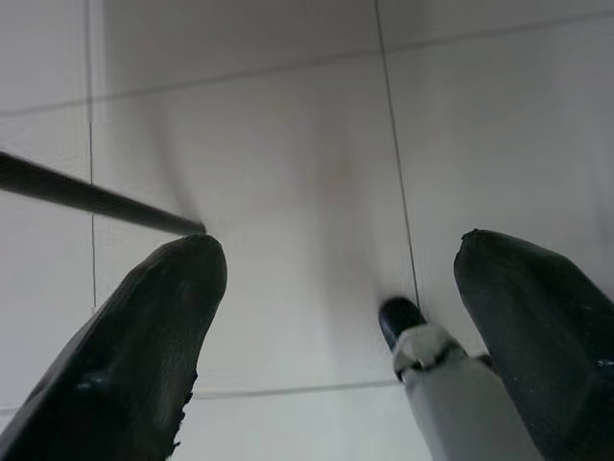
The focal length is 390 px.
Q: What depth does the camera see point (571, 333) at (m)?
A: around 0.061 meters
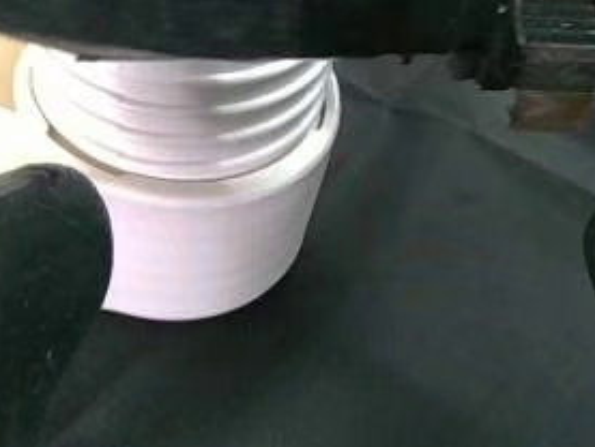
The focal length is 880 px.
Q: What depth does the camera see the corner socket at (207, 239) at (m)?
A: around 0.153 meters
